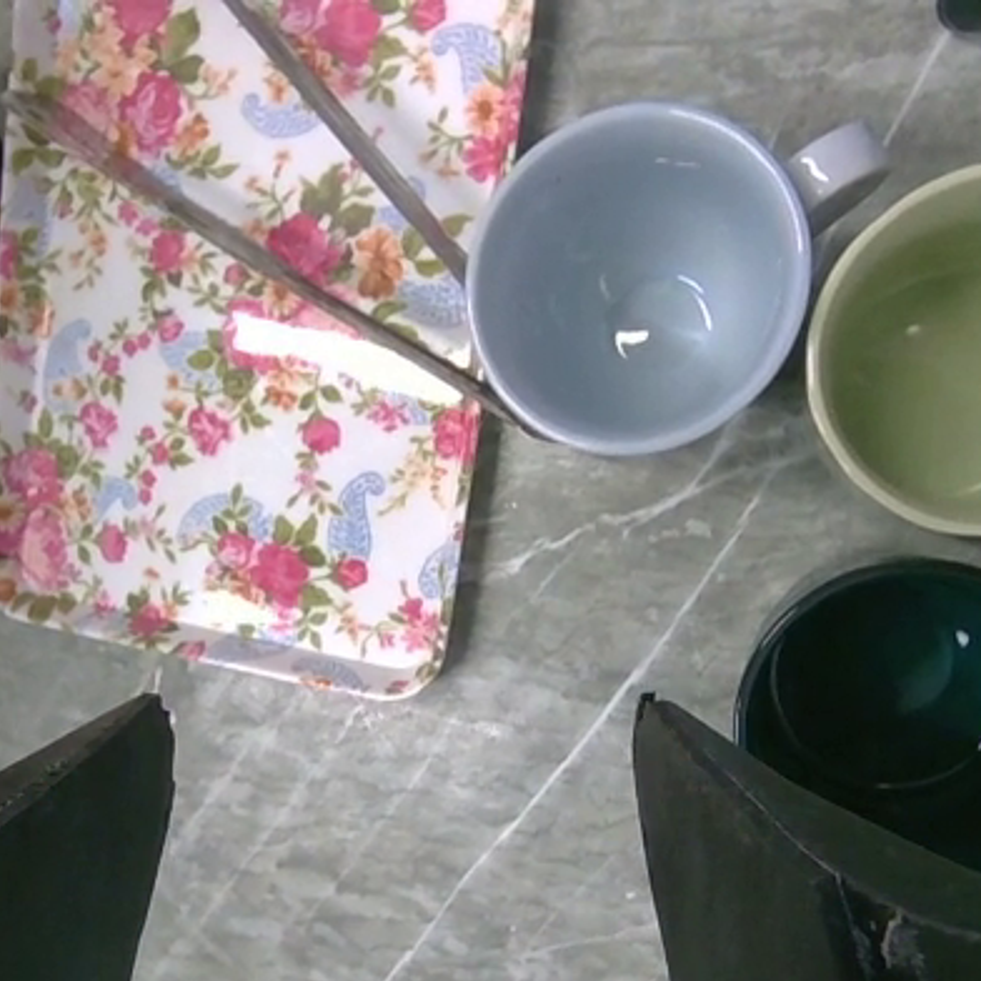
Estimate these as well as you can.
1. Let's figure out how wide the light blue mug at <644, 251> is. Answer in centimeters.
8.4 cm
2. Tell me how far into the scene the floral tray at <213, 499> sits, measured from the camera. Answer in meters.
0.396 m
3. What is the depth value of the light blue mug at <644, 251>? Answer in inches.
11.7 in
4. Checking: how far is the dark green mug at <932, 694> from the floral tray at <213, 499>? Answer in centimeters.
27.1 cm
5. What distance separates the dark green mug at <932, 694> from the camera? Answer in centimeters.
31.3 cm
